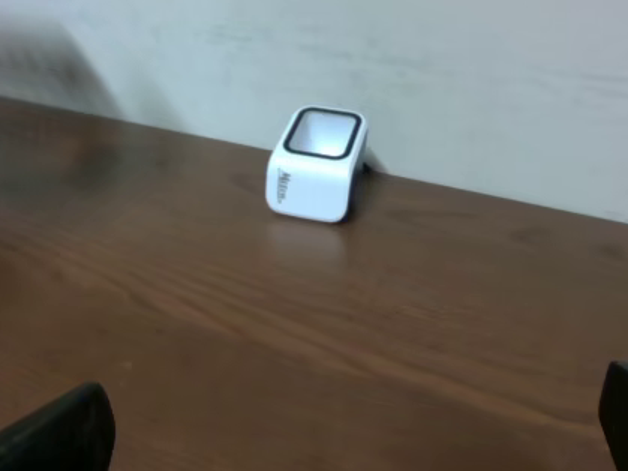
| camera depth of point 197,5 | 24.7 inches |
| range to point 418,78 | 22.1 inches |
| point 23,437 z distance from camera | 3.0 inches |
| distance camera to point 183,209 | 20.6 inches |
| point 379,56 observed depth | 22.3 inches |
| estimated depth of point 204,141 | 27.6 inches |
